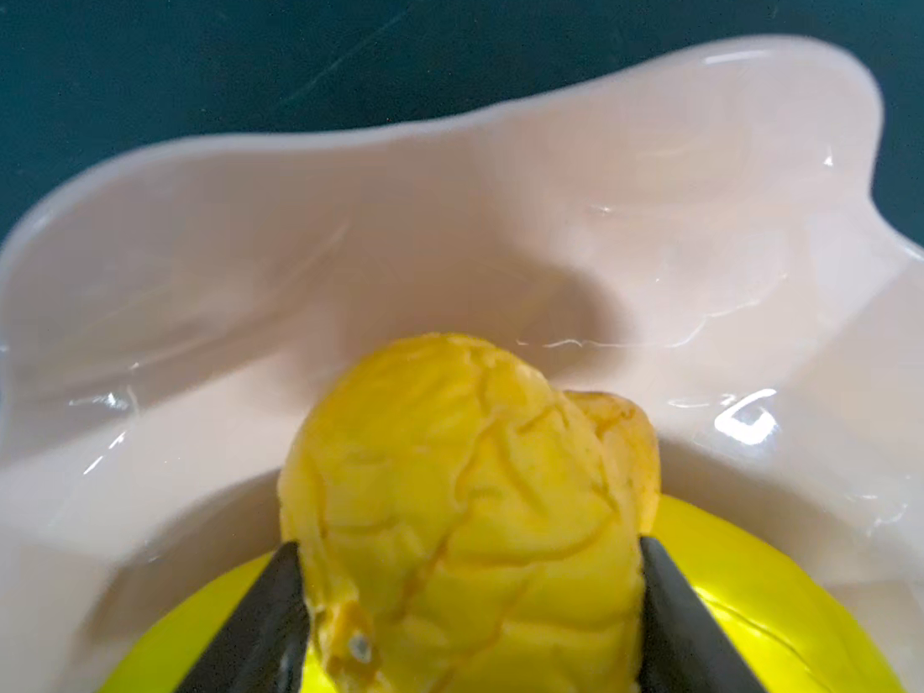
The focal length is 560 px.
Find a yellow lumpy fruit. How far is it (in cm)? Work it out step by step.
Location: (454, 485)
Edge pixels: (299, 551), (640, 566)
Apparent size = sqrt((640 - 299)^2 + (566 - 551)^2) = 341 px
Physical size ≈ 5.0 cm
Distance from the camera = focal length * physical size / apparent size = 560 * 5.0 / 341 = 8.2 cm
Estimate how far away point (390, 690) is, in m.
0.08
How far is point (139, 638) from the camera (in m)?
0.12
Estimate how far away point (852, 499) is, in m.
0.15
